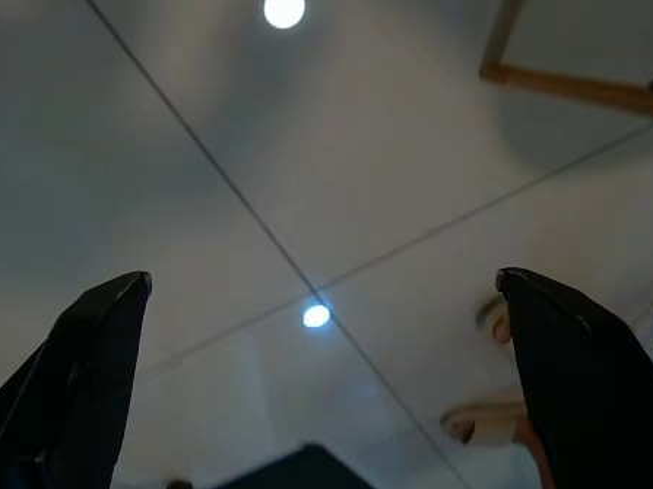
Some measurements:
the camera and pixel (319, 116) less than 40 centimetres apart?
no

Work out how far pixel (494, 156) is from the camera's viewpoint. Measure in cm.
about 91.3 centimetres

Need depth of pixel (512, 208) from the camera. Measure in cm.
about 100.0 centimetres

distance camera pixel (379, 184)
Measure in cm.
about 87.2 centimetres

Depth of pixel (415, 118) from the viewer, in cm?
about 82.6 centimetres

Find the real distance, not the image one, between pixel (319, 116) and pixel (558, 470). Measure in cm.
about 71.2 centimetres

